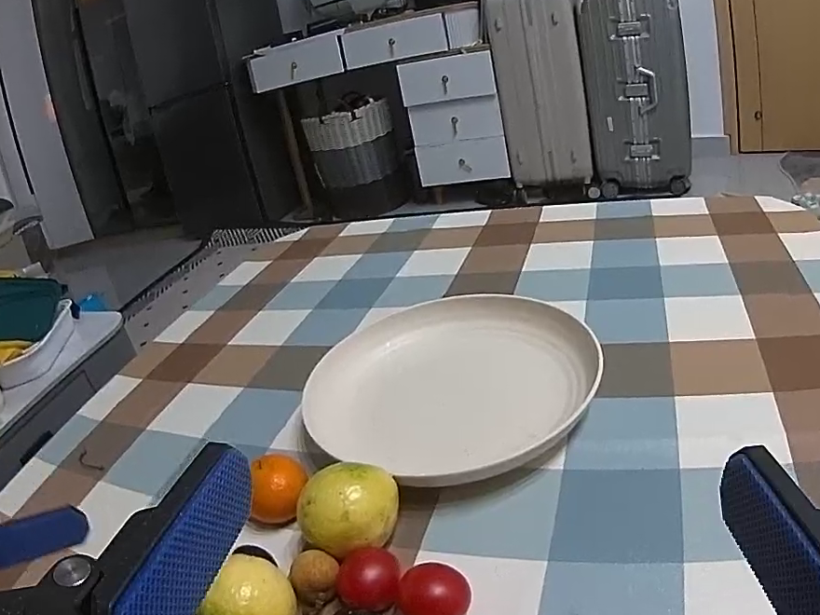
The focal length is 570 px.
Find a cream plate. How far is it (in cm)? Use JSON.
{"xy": [461, 389], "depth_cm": 40.5}
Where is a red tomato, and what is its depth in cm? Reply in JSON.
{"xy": [436, 591], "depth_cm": 23.2}
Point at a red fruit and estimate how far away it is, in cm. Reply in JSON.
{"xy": [368, 574], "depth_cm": 24.6}
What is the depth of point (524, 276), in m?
0.561
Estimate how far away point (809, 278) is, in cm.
46.6
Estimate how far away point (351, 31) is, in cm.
205.7
